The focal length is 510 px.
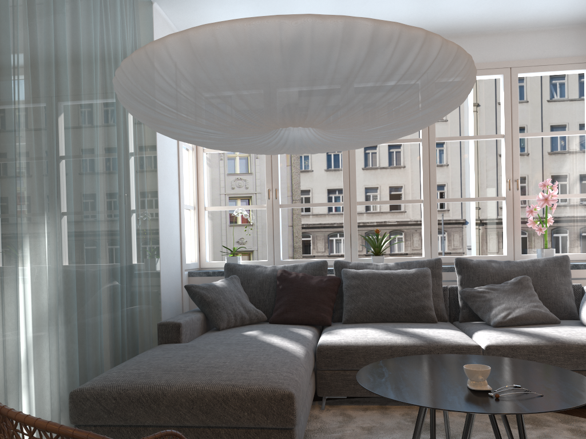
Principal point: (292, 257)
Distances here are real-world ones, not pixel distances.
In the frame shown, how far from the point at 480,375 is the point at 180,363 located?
1.36m

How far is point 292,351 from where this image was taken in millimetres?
2684

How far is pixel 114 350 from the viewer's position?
296 centimetres

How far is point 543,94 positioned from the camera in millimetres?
48625

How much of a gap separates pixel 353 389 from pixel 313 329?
644mm

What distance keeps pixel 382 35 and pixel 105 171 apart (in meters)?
1.94

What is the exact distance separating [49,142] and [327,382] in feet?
6.40

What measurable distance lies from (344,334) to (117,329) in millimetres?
1379

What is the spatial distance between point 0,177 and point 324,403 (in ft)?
6.78

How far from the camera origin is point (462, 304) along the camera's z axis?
368 centimetres

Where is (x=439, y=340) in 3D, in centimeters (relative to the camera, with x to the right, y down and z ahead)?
(86, 49, 298)

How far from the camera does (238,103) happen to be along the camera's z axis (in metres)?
1.73

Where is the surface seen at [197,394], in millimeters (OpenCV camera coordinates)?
(-392, 561, 2068)

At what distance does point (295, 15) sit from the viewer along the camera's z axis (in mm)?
1447

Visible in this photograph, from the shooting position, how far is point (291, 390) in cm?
205

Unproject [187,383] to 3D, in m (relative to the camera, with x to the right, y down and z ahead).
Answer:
(-0.44, 0.53, 2.13)

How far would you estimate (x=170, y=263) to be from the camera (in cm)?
389

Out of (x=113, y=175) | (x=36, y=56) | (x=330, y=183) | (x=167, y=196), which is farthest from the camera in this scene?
(x=330, y=183)

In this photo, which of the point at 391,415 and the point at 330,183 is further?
the point at 330,183

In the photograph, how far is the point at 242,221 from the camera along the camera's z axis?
6278 cm

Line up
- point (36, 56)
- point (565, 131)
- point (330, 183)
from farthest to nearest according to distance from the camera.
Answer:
1. point (330, 183)
2. point (565, 131)
3. point (36, 56)

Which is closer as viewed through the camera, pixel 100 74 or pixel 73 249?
pixel 73 249

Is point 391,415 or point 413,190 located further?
point 413,190
